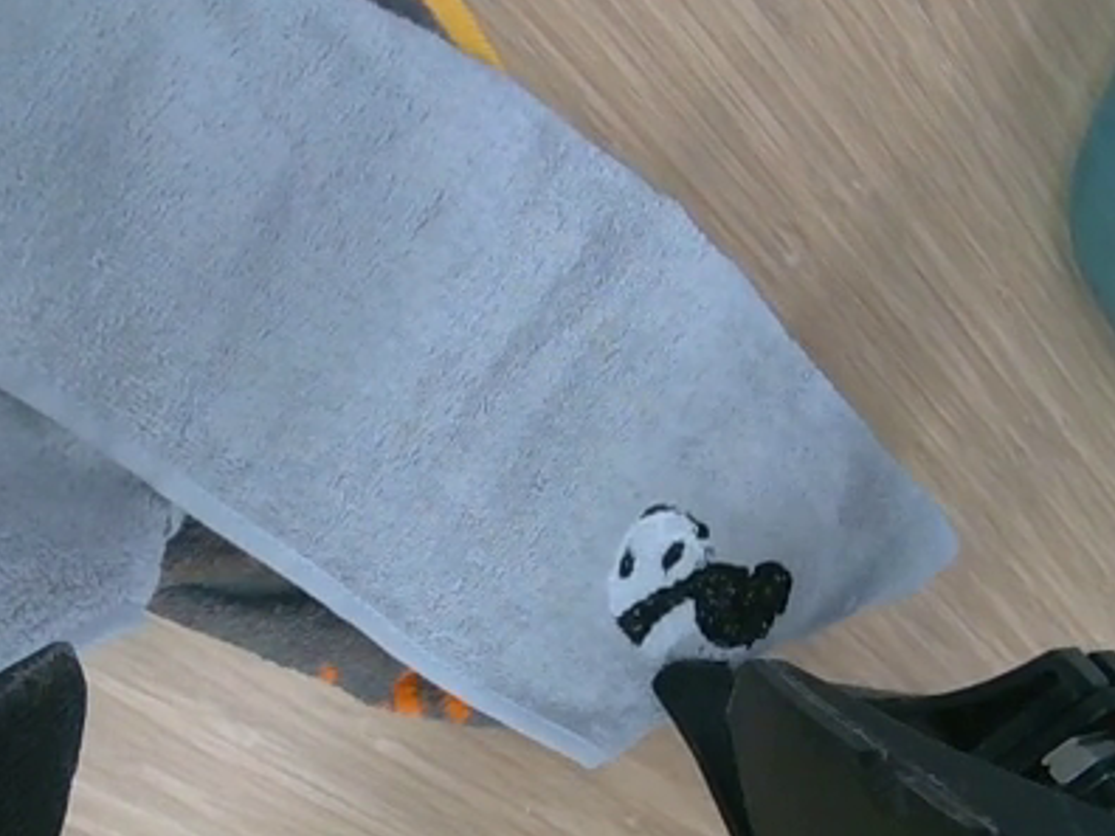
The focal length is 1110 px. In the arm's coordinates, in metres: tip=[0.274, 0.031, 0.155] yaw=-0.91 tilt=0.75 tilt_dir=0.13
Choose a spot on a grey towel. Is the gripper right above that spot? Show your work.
Grey towel: pixel (4, 223)
Where the gripper would land: (196, 495)
Offset right in the image ≈ -0.037 m
Offset up in the image ≈ 0.060 m
Image right, in the arm's axes = (cos(yaw), sin(yaw)) = (cos(-0.91), sin(-0.91)) = (0.614, -0.790)
Image up, in the arm's axes = (-sin(yaw), cos(yaw)) = (0.790, 0.614)
Move = offset right · image right + offset up · image up = -0.037 · (0.614, -0.790) + 0.060 · (0.790, 0.614) = (0.025, 0.066) m
Target = tip + move = (0.274, 0.031) + (0.025, 0.066) = (0.299, 0.097) m
Length of the move = √(0.025² + 0.066²) = 0.071 m
Lined up (within 0.02 m)? 0.071 ≥ 0.02, so no
